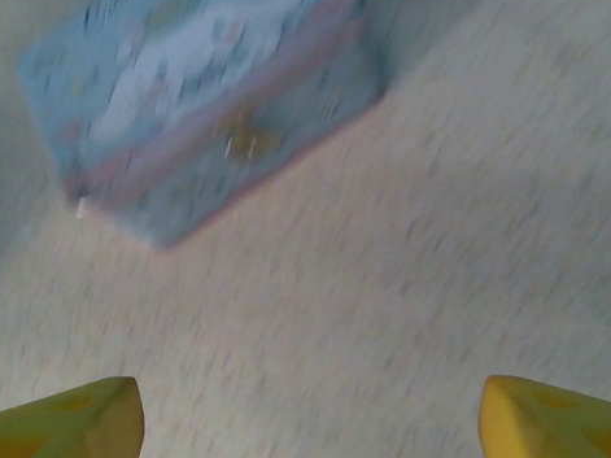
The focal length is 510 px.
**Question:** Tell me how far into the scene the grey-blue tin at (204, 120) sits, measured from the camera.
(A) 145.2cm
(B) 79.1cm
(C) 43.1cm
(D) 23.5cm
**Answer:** (D)

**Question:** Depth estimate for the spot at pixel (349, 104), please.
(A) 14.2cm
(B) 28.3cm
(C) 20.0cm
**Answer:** (B)

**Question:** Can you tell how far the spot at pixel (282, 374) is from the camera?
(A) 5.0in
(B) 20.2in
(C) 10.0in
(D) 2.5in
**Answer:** (C)

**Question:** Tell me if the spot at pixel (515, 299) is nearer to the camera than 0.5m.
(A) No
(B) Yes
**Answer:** (B)

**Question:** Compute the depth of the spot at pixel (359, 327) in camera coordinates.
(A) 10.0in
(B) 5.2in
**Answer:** (A)

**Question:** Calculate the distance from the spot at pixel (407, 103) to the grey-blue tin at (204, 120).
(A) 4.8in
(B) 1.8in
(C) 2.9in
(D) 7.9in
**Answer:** (A)

